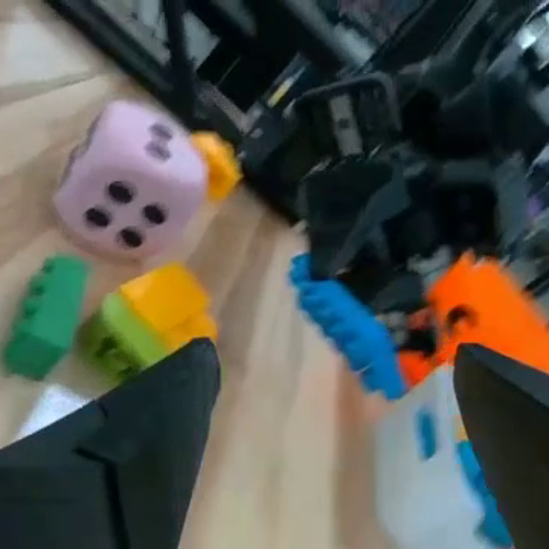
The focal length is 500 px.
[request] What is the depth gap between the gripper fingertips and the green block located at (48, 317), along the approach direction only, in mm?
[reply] 124 millimetres
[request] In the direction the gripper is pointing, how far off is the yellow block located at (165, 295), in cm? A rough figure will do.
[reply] 19 centimetres
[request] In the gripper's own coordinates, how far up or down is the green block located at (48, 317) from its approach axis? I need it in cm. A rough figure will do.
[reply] down 5 centimetres
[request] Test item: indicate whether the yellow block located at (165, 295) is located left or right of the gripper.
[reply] left
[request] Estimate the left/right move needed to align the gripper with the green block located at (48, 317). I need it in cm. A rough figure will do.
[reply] left 13 centimetres
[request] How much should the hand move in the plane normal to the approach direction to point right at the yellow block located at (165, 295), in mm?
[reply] left 89 millimetres / down 65 millimetres
